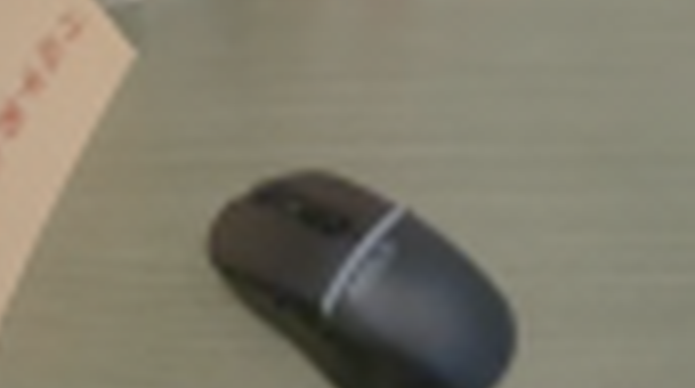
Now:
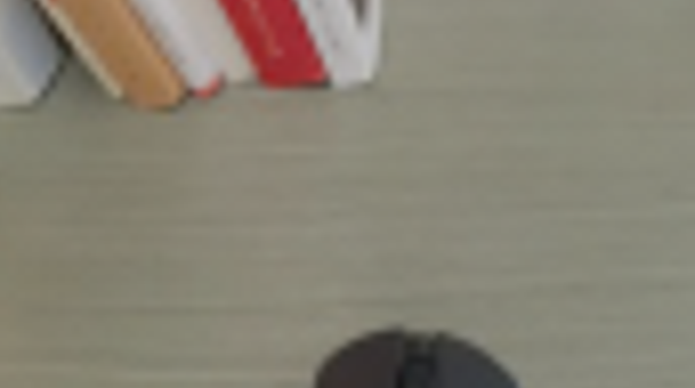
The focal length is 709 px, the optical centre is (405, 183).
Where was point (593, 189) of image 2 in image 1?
[601, 24]
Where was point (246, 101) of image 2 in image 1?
out of view
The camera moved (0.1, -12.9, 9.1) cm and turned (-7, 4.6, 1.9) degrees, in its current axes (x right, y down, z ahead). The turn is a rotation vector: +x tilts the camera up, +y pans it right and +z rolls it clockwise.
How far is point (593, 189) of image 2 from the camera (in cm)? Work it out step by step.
In image 1: (601, 24)
Lens distortion: too large to triangulate
Depth by eye ≈ 25.1 cm
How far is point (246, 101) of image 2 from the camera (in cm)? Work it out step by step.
In image 1: out of view, so can't triangulate
Depth by eye ≈ 28.2 cm
